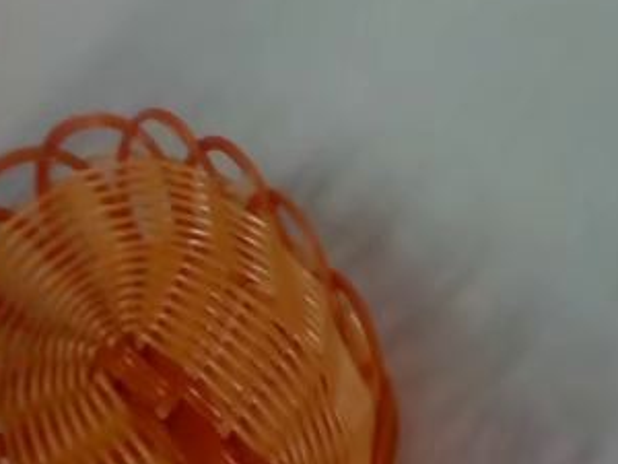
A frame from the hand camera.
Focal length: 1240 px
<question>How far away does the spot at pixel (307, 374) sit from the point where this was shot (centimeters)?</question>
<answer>32.9</answer>
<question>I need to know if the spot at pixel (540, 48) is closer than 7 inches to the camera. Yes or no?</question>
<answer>no</answer>
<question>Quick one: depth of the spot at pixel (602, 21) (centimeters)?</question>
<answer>34.9</answer>
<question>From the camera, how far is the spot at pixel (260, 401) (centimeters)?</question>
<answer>33.4</answer>
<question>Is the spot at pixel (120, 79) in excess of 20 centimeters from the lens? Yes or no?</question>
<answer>yes</answer>
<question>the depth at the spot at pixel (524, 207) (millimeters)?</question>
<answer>332</answer>
